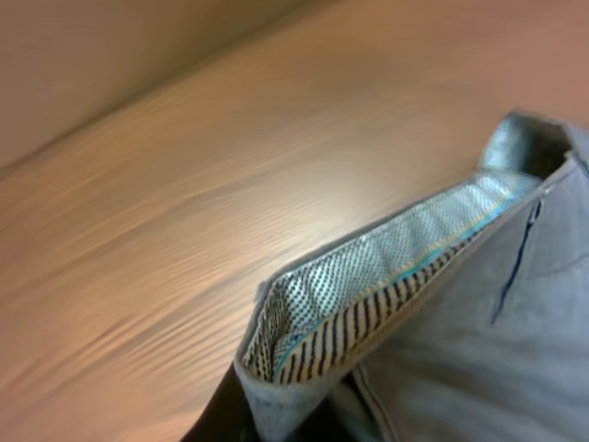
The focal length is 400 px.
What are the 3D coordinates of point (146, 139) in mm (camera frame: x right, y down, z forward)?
(-180, -99, 471)

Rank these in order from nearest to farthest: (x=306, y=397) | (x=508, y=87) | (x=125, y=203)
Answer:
(x=306, y=397) → (x=508, y=87) → (x=125, y=203)

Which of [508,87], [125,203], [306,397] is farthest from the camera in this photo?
[125,203]

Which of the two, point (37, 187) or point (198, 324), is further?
point (37, 187)

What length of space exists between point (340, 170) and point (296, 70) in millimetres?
130

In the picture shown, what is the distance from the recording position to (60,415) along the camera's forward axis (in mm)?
432

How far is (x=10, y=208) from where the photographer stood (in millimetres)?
482

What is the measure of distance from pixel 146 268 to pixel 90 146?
174 millimetres

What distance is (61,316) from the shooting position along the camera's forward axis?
0.451 m

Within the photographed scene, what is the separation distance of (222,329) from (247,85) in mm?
280

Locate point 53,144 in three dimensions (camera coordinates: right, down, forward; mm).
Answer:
(-310, -99, 488)

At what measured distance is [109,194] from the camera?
0.467 metres

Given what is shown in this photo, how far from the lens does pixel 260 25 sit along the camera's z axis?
0.474m

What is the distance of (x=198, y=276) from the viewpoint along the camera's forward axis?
437 mm

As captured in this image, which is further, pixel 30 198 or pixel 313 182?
pixel 30 198

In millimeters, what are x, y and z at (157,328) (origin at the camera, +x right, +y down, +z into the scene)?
(-153, 119, 434)

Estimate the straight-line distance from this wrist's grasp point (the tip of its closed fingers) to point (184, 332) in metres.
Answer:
0.364

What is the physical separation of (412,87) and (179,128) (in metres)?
0.269

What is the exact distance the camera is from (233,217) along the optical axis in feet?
1.449

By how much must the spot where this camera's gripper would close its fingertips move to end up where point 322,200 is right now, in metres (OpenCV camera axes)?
(0.035, -0.056, 0.337)

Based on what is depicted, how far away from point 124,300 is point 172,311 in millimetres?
61

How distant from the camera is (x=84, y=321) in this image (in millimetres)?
446

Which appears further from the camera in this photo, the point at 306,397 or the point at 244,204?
the point at 244,204

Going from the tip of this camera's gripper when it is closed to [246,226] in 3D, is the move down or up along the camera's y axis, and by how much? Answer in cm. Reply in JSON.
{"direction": "up", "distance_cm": 2.8}

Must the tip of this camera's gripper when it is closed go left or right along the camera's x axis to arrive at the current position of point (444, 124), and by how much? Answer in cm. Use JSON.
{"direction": "right", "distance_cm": 16.3}

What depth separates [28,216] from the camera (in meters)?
0.477

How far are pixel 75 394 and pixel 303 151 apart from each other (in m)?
0.376
